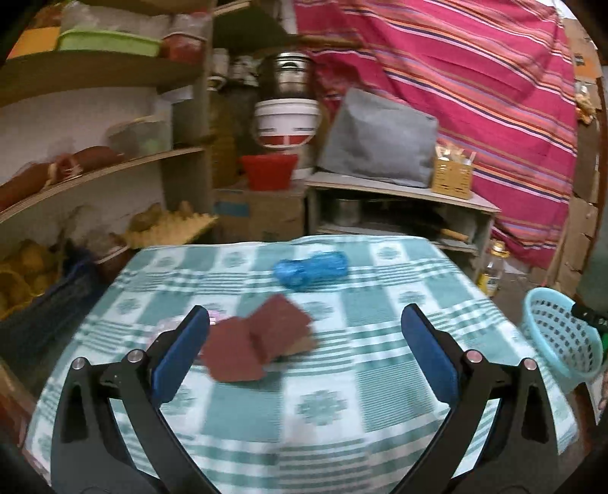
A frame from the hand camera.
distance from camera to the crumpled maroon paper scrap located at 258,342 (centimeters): 21.9
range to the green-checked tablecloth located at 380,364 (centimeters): 24.0
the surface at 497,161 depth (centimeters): 85.8
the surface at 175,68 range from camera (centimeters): 50.8
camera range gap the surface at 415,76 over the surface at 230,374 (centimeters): 62.7
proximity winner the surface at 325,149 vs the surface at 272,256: surface at 272,256
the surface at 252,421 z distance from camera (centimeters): 17.7
